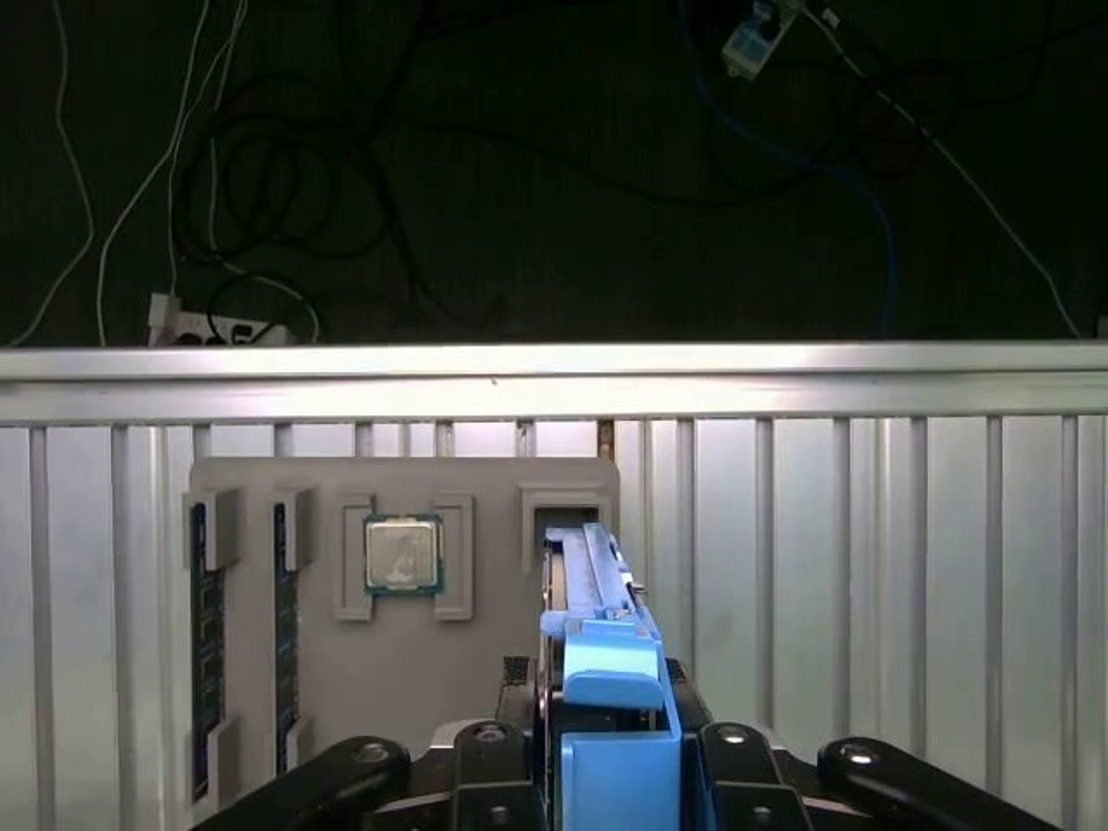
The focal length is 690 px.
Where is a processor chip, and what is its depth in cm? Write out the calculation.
Pixel: (402, 554)
Edges: (402, 515), (404, 593)
Size in the image = √((404 - 402)² + (593 - 515)²) = 78 px
Physical size ≈ 3.7 cm
Depth = focal length × physical size / size in the image = 690 × 3.7 / 78 = 32.7 cm
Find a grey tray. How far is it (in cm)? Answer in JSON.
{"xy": [485, 660], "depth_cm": 33.2}
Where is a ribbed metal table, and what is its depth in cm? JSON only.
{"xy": [901, 572], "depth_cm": 34.7}
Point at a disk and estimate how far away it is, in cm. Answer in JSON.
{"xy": [596, 606], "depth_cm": 16.6}
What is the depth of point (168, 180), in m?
1.157
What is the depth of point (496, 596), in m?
0.331
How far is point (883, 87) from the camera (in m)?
1.181
